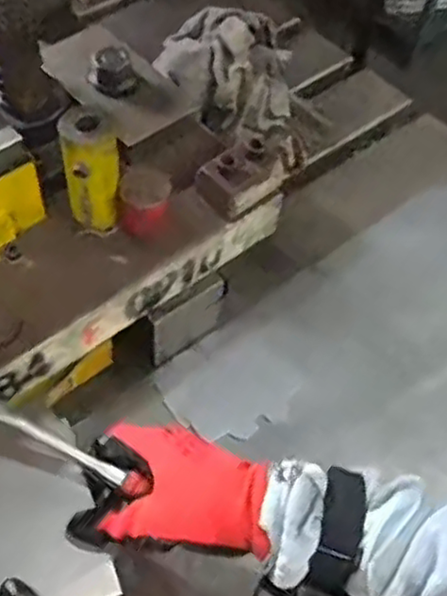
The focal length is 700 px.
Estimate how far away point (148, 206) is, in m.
0.518
